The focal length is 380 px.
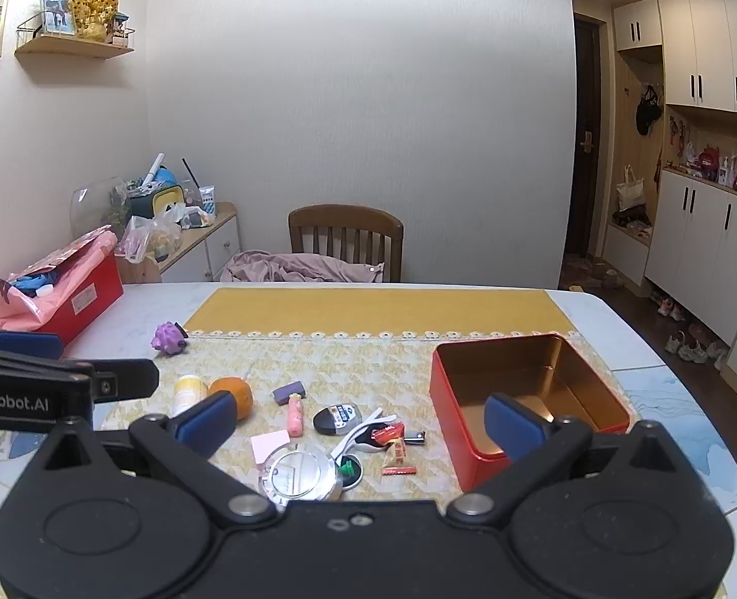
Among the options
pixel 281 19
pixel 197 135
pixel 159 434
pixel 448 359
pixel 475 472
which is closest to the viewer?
pixel 159 434

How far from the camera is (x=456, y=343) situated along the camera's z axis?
0.453 m

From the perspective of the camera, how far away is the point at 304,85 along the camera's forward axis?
3.807ft

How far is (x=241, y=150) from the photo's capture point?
1262mm

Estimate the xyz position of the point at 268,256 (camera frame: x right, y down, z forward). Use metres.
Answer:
(-0.326, -0.141, 1.214)

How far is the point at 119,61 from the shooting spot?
91.4 cm

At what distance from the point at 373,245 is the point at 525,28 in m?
1.005

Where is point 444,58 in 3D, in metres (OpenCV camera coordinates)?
(0.263, -0.834, 1.109)

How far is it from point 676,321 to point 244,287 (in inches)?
102.50

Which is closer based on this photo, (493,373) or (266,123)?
(493,373)

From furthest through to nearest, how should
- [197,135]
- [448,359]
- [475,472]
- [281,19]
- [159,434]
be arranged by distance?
[197,135], [281,19], [448,359], [475,472], [159,434]

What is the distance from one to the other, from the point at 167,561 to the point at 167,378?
1.720 feet

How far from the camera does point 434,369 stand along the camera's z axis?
43.8cm

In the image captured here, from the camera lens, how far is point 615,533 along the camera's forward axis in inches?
1.64

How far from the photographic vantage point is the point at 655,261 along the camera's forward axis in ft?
6.852

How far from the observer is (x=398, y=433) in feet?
1.237

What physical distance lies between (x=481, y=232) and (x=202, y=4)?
1386 millimetres

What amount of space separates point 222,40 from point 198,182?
0.557 metres

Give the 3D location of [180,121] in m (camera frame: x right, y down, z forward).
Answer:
(-0.705, -0.675, 1.196)

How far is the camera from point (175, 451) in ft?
0.224

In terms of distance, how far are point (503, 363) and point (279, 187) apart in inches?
43.37

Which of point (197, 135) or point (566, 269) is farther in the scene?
point (566, 269)

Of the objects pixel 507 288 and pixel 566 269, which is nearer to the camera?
pixel 507 288
